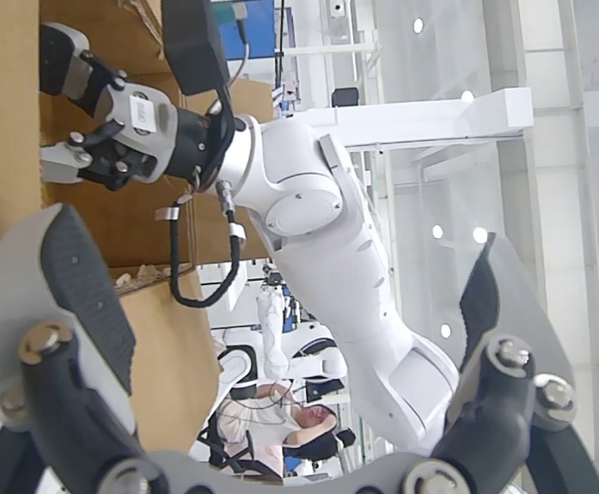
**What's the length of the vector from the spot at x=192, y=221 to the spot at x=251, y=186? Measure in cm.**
About 13.5 centimetres, straight-line.

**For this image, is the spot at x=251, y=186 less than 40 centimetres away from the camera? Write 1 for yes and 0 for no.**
1

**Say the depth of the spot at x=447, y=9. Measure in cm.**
Estimated at 538.1 centimetres.

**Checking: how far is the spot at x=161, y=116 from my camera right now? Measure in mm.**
Somewhere near 304 millimetres.

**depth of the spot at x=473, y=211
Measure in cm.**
I'd say 579.9 centimetres.

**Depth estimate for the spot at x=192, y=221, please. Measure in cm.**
It's 45.0 centimetres away.

